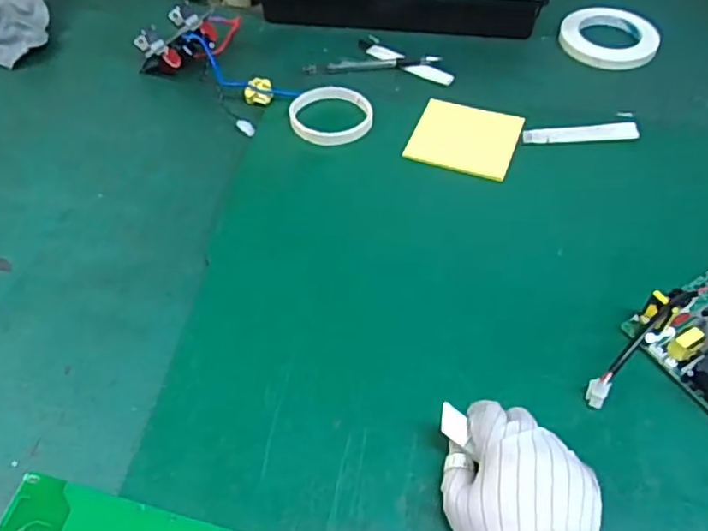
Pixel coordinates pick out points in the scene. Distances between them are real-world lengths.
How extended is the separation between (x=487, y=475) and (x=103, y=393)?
0.30 m

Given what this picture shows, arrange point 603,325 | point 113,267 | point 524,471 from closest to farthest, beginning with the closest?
1. point 524,471
2. point 603,325
3. point 113,267

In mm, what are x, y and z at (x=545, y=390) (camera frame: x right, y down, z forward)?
(147, 95, 484)

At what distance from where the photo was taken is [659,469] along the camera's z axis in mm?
447

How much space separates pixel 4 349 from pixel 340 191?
0.33 metres

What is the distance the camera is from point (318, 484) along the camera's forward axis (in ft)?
1.48

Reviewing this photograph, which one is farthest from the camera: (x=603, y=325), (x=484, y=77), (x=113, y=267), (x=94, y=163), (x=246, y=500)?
(x=484, y=77)

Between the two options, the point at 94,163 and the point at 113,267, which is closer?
the point at 113,267

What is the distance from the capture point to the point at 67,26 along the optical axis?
2.772ft

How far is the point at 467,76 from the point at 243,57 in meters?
0.28

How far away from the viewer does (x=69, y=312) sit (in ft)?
1.82

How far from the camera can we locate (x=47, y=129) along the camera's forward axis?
2.380 feet

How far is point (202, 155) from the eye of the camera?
677 millimetres

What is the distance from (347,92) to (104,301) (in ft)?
1.17

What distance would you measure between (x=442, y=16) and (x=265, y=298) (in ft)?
1.56

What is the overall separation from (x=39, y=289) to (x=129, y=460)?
0.20m

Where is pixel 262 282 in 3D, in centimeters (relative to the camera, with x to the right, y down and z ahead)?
(-8.0, 1.5, 56.2)

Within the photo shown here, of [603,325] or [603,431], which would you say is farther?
[603,325]

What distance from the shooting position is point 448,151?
0.68 m

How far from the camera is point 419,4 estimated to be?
2.674ft

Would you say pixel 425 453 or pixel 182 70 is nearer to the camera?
pixel 425 453

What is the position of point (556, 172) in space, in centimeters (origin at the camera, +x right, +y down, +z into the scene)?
(21.1, -9.7, 66.1)

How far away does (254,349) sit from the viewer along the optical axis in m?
0.52
